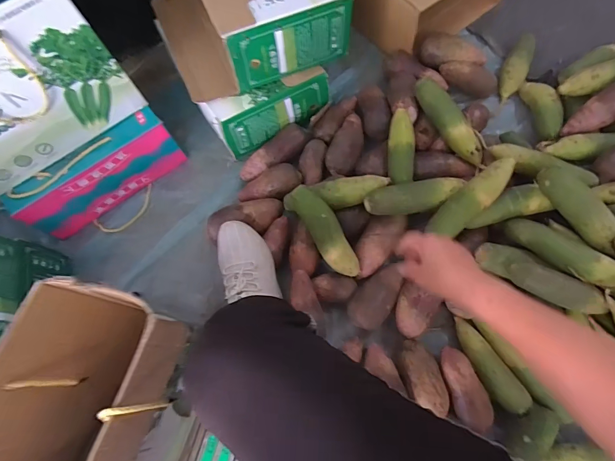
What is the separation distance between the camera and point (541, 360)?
300mm

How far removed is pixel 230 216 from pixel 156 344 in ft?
1.21

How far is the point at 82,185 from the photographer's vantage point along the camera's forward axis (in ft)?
2.50

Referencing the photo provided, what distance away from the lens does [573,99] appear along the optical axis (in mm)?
796

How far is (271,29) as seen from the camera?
0.67m

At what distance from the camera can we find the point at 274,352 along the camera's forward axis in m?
0.32

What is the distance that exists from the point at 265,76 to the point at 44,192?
0.51 m

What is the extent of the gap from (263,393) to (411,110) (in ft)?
2.19

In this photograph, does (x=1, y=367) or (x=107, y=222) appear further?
(x=107, y=222)

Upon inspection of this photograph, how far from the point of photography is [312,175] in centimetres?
80.0

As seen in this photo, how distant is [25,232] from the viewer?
87.8 centimetres

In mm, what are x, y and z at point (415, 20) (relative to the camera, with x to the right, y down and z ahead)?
(244, -472, 793)

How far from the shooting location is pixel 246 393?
0.30 metres

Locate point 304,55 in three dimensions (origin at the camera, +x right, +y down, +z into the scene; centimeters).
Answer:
(-0.4, -36.5, 74.7)

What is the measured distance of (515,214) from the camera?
668 millimetres

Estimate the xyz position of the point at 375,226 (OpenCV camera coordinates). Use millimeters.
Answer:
(140, -8, 725)

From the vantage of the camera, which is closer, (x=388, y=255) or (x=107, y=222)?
(x=388, y=255)

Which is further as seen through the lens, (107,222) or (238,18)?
(107,222)

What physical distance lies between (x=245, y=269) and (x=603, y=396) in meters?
0.53

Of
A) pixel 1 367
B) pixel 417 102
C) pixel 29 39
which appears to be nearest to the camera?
pixel 1 367

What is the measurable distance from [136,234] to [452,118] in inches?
29.19

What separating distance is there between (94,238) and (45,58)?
1.265 feet

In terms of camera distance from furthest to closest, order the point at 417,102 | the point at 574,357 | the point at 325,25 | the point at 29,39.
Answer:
the point at 417,102 → the point at 325,25 → the point at 29,39 → the point at 574,357
